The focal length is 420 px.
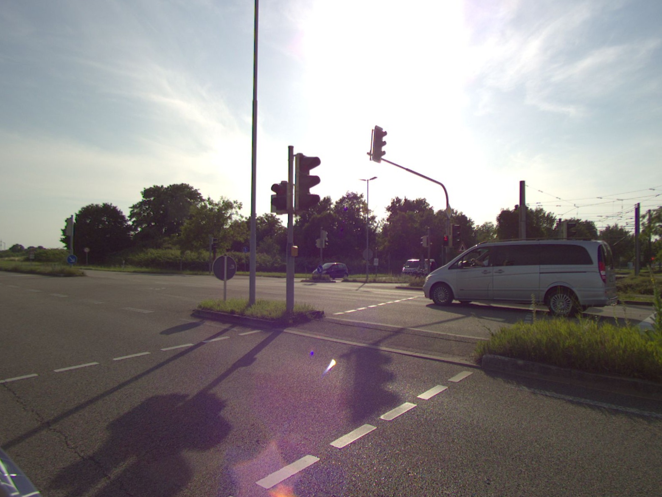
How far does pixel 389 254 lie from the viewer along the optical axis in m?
64.3

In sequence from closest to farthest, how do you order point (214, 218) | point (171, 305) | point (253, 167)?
point (253, 167)
point (171, 305)
point (214, 218)

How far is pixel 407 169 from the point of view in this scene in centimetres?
1880

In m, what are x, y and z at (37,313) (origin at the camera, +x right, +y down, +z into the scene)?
(-7.07, 1.53, 10.24)

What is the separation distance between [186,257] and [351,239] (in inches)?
986

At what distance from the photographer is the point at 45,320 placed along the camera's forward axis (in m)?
9.43

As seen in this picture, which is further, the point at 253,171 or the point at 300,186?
the point at 253,171

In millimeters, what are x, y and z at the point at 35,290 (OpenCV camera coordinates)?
(-11662, 1616, 16745)

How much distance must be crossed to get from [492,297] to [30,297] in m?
14.7

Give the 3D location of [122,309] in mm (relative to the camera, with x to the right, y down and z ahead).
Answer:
(-5536, 1554, 11233)

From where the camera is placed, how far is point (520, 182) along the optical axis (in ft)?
134

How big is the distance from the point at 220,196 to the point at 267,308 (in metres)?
44.3

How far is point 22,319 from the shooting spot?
9.55 metres

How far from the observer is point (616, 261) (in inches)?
382

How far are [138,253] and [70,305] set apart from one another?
62.4m

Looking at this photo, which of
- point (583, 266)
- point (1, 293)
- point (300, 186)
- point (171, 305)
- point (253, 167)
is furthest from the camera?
point (1, 293)

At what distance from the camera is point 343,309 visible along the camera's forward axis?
433 inches

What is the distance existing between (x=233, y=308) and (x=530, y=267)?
294 inches

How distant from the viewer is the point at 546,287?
1060cm

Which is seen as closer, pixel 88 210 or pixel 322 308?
pixel 322 308

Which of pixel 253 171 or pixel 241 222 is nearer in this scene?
pixel 253 171

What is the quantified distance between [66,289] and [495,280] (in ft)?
53.7

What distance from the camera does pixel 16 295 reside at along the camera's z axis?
1509 centimetres
